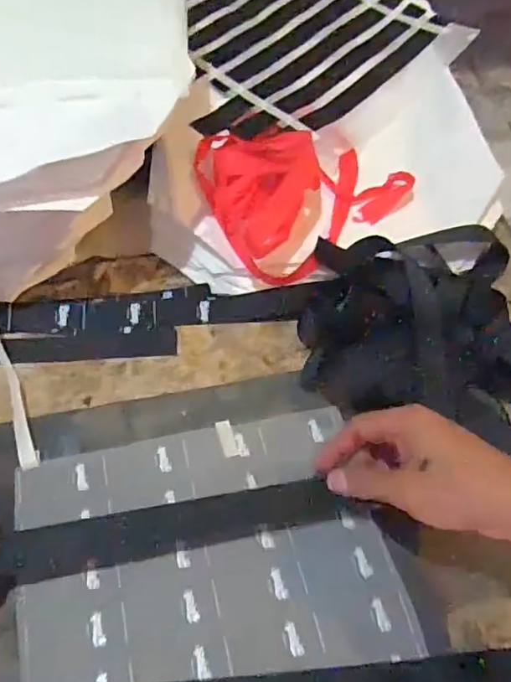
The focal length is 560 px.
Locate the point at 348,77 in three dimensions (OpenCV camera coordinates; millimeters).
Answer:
(106, -300, 658)

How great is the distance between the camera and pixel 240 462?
0.437m

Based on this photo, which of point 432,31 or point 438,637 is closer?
point 438,637

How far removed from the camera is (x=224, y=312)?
51.7 cm

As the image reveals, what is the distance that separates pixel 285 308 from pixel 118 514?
23.1cm

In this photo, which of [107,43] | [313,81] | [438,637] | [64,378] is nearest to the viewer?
[438,637]

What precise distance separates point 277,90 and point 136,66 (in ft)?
0.516

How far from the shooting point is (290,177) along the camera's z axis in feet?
1.681

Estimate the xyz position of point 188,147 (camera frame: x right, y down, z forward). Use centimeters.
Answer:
(-6.6, -19.0, 56.2)

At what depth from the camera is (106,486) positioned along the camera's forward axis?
41.9cm

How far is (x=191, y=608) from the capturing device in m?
0.375

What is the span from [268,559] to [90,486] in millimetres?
142

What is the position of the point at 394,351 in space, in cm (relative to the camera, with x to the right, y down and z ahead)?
(12.0, 0.9, 48.7)

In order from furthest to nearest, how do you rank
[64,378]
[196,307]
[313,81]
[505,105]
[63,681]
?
[505,105], [313,81], [196,307], [64,378], [63,681]

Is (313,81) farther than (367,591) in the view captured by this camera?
Yes

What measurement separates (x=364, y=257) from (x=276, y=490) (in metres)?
0.229

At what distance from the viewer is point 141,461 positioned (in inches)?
16.97

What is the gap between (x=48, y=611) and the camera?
0.365 m

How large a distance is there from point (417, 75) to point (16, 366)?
531 millimetres

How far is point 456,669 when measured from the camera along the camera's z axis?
36.5 centimetres

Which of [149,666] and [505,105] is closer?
[149,666]

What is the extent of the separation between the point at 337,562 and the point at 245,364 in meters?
0.180

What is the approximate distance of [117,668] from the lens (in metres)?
0.349
